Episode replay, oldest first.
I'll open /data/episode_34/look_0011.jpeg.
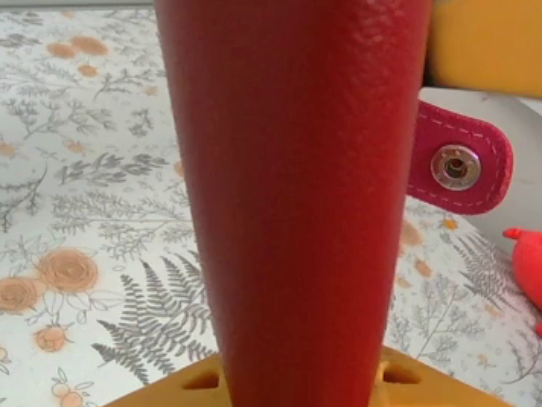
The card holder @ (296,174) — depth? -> Estimated at 2.0 inches.
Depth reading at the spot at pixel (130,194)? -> 20.0 inches, roughly.
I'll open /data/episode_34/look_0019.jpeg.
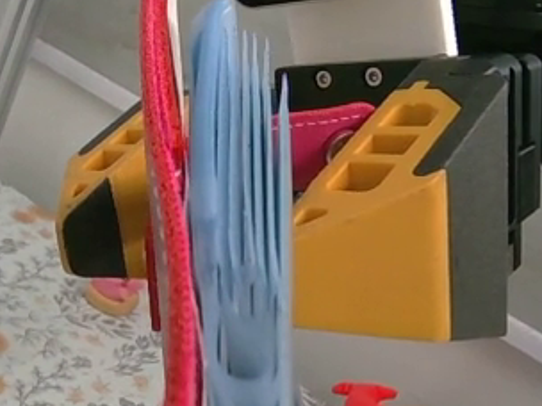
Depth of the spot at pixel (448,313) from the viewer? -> Roughly 5.4 inches.
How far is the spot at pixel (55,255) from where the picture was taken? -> I'd say 29.9 inches.
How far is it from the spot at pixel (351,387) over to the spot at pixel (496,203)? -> Close to 24.3 inches.
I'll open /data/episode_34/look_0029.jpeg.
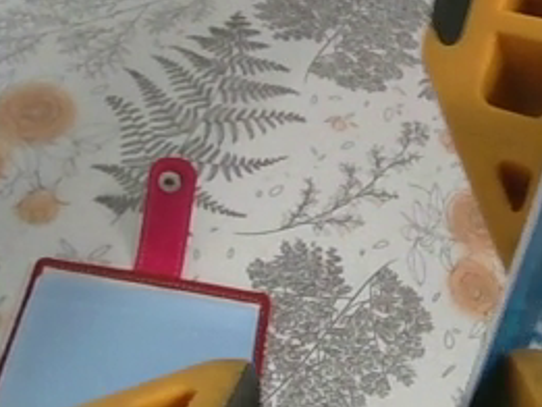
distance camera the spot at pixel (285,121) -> Depth: 17.6 inches.
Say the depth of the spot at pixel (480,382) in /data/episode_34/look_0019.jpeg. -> Estimated at 31.6 inches.
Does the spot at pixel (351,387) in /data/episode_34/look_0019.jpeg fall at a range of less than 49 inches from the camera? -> Yes.
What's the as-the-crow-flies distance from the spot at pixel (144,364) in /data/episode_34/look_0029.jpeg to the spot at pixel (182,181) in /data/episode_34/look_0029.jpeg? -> I'd say 3.1 inches.
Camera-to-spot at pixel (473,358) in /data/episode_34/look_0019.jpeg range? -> Roughly 31.7 inches.
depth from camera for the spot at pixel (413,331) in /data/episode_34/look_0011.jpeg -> The camera is 21.0 inches from the spot at pixel (413,331) in /data/episode_34/look_0011.jpeg.
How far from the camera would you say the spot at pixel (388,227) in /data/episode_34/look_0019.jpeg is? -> Approximately 5.2 inches.
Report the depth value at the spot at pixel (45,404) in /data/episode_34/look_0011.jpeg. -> Looks like 13.7 inches.
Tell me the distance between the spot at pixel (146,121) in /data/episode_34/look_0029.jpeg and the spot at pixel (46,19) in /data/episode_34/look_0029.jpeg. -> I'd say 3.6 inches.
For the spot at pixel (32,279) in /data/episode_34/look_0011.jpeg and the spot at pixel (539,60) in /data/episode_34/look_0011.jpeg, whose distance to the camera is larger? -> The spot at pixel (32,279) in /data/episode_34/look_0011.jpeg lies farther out.
